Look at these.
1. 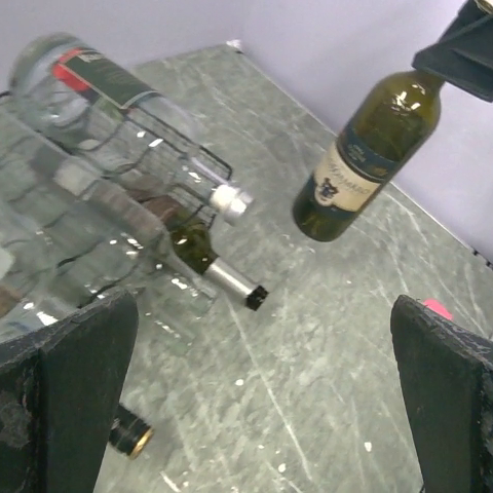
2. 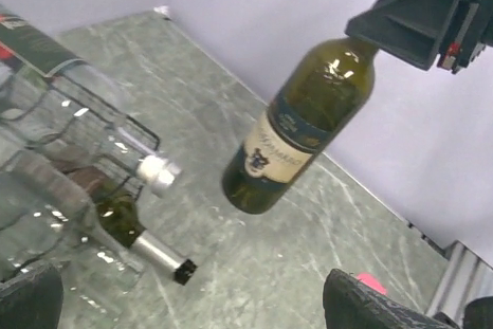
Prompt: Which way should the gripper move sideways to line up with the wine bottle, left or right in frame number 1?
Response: Right

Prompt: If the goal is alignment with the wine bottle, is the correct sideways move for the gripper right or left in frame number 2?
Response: Right

